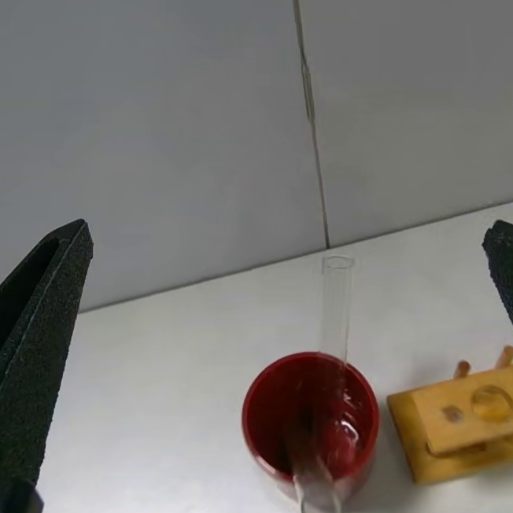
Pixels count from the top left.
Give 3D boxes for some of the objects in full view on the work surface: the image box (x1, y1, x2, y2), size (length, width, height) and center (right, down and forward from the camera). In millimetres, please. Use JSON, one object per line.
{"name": "red cup", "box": [242, 352, 380, 503], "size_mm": [81, 77, 86], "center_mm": [41, 121, 346]}

